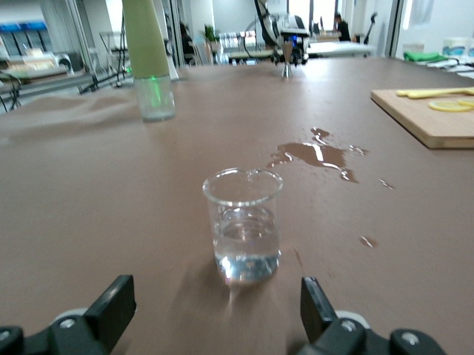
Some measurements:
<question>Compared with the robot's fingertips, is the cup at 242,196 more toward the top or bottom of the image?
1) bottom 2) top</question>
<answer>2)</answer>
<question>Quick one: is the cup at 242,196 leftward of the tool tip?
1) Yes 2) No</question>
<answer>2)</answer>
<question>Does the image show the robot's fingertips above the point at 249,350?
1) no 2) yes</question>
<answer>2)</answer>
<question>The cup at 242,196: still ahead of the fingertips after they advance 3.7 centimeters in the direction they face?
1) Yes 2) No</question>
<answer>1)</answer>
